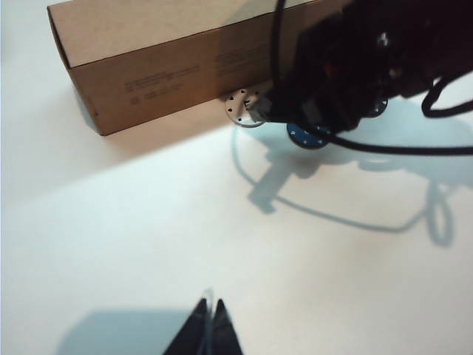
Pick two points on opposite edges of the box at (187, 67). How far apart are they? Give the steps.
Actual size: about 15.0 cm
Edge pixels: (66, 67), (268, 67)
Size in the image = 268 - 66 = 202 px
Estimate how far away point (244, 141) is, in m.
0.263
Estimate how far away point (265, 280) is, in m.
0.215
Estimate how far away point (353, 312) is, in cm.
21.0
